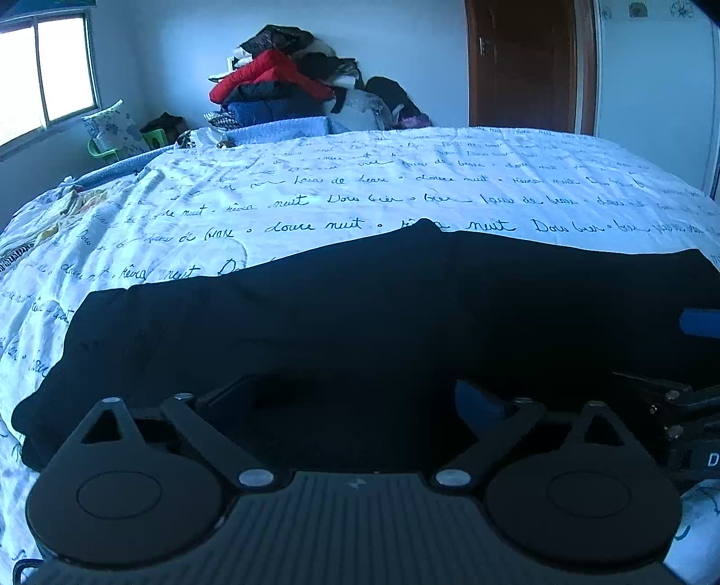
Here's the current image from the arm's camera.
Point (x=247, y=112) closer than 1000mm to the lens? (Y/N) N.
How far into the scene is point (x=132, y=70), counting from the camera? (Unit: millimetres) Roughly is fine. From the viewpoint of this photo, point (x=132, y=70) is 1753mm away.
Please report the distance between the lens and point (x=545, y=174). (Unit: millimetres) Roughly is fine. The distance from the camera to point (x=545, y=174) comes out to 391mm.
